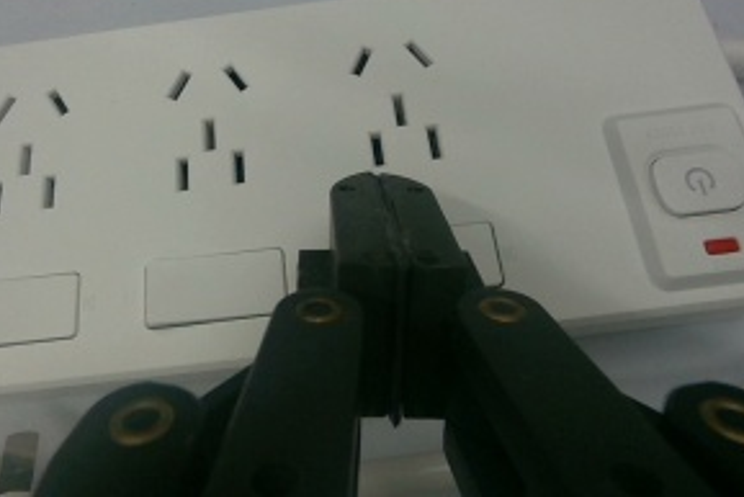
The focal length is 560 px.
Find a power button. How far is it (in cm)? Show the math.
Pixel: (701, 184)
Edge pixels: (655, 186), (742, 177)
Apparent size = √((742 − 655)² + (186 − 177)²) = 87 px
True size ≈ 1.8 cm
Distance = focal length × true size / apparent size = 560 × 1.8 / 87 = 11.6 cm
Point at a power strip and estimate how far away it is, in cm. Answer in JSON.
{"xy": [83, 181], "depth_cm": 12.8}
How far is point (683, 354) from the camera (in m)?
0.13
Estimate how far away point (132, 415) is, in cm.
5.9
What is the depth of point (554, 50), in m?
0.13
